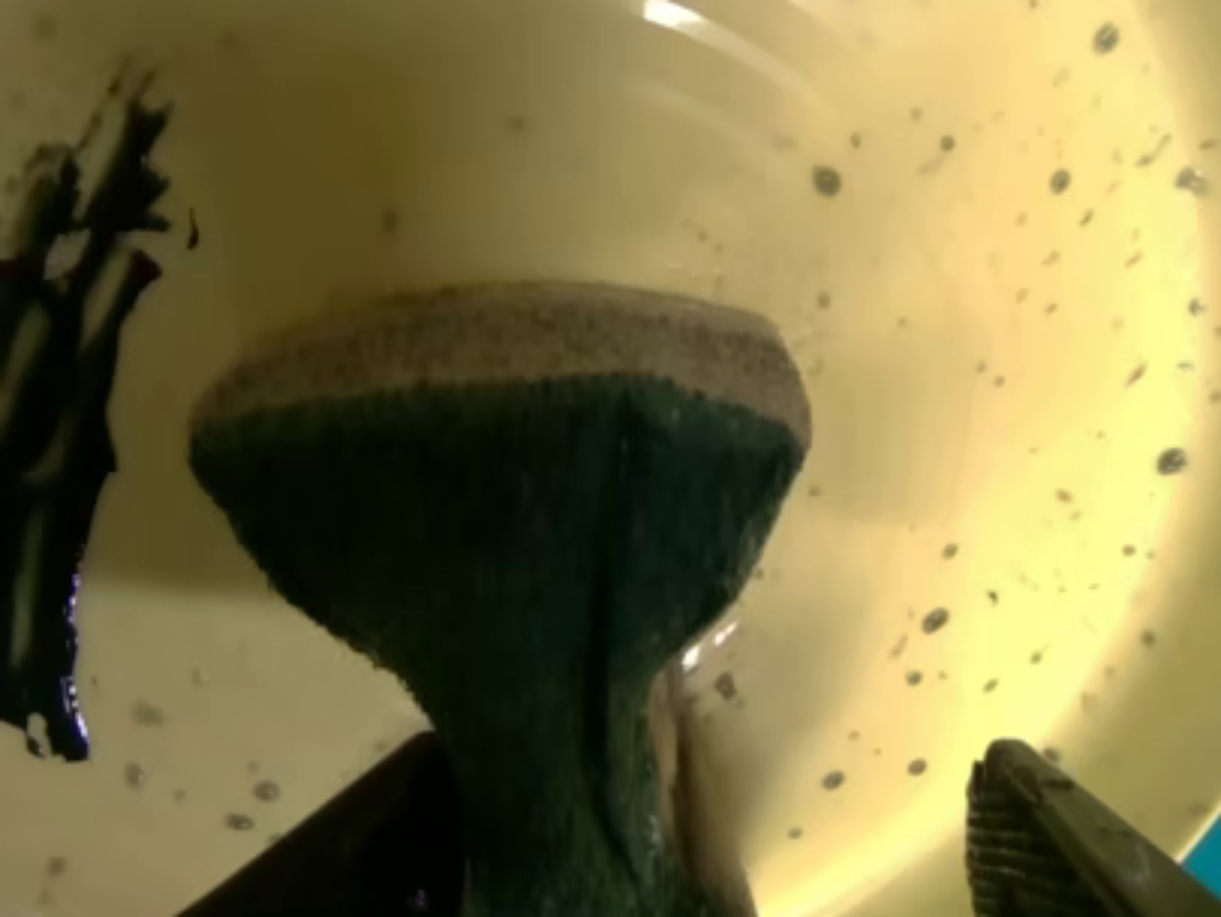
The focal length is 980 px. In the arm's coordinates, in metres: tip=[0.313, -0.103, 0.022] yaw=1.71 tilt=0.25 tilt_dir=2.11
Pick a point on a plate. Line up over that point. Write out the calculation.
Plate: pixel (993, 133)
Where the gripper would land: (709, 784)
Error right in the image ~ 0.035 m
Error up in the image ~ 0.060 m
Image right, in the arm's axes = (cos(yaw), sin(yaw)) = (cos(1.71), sin(1.71)) = (-0.139, 0.990)
Image up, in the arm's axes = (-sin(yaw), cos(yaw)) = (-0.990, -0.139)
Move = error right * image right + error up * image up = 0.035 * (-0.139, 0.990) + 0.060 * (-0.990, -0.139) = (-0.064, 0.026) m
Goal = tip + move = (0.313, -0.103) + (-0.064, 0.026) = (0.249, -0.077) m
Length of the move = sqrt((-0.064)**2 + 0.026**2) = 0.069 m
Lined up to begin with (within 0.02 m)? 0.069 >= 0.02, so no
